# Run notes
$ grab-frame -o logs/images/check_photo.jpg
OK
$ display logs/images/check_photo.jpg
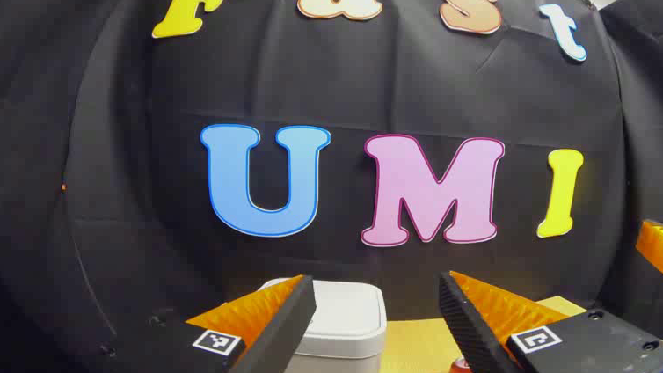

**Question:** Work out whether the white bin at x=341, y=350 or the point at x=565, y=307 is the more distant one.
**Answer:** the point at x=565, y=307

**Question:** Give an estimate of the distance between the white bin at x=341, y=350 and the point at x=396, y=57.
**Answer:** approximately 688 millimeters

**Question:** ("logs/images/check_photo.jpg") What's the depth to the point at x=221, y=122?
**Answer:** approximately 666 millimeters

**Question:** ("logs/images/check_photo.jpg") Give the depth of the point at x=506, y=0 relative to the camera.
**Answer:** approximately 546 millimeters

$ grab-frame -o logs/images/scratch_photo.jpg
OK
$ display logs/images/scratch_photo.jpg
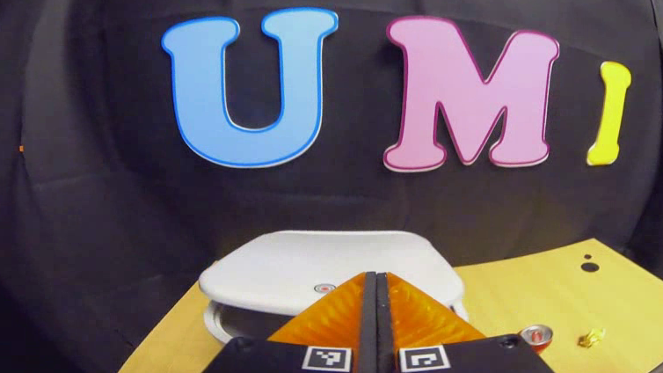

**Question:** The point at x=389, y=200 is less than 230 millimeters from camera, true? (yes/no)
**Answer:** no

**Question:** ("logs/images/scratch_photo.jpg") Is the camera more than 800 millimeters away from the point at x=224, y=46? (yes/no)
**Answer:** no

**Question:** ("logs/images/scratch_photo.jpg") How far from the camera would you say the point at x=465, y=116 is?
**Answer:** approximately 447 millimeters

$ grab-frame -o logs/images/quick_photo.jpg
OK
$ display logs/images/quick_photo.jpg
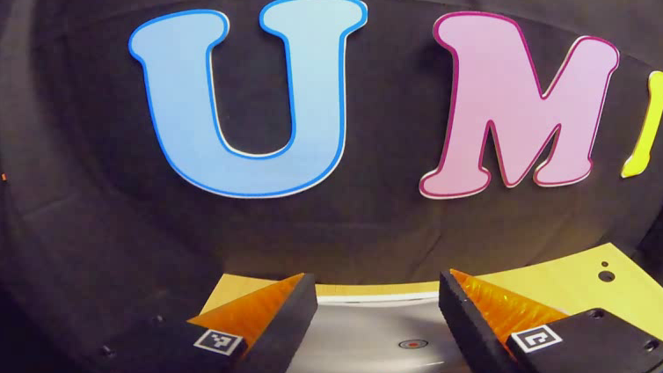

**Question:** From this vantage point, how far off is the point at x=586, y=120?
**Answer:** approximately 321 millimeters

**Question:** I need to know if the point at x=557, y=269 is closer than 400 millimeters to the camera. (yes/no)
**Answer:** no

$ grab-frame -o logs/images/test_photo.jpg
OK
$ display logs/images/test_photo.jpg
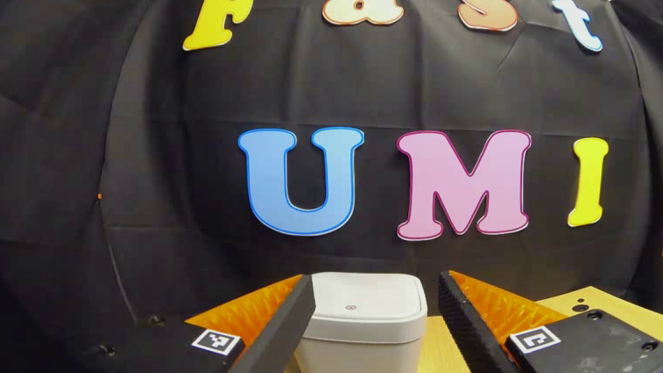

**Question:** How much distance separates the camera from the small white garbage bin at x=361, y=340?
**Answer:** approximately 331 millimeters

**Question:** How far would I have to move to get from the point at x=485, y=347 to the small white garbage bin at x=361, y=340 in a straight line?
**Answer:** approximately 316 millimeters

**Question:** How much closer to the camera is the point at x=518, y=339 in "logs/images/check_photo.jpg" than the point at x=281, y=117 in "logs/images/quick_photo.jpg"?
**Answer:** 294 millimeters

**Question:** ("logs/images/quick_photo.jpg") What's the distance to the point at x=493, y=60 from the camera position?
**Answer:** approximately 289 millimeters

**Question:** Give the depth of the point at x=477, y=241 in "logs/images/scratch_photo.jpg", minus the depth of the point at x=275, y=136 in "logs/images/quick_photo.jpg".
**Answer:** 220 millimeters

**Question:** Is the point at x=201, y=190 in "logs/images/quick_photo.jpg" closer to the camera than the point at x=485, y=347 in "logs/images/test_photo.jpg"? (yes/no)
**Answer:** no

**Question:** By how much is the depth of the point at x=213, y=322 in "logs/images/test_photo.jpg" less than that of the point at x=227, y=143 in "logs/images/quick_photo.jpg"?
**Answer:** 286 millimeters

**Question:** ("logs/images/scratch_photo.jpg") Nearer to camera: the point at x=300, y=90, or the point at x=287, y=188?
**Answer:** the point at x=300, y=90

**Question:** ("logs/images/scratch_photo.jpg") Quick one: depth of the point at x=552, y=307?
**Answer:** approximately 423 millimeters

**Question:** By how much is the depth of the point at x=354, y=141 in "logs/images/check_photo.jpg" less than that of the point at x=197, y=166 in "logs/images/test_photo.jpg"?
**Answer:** 129 millimeters

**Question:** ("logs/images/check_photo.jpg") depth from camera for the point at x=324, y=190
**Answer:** approximately 681 millimeters

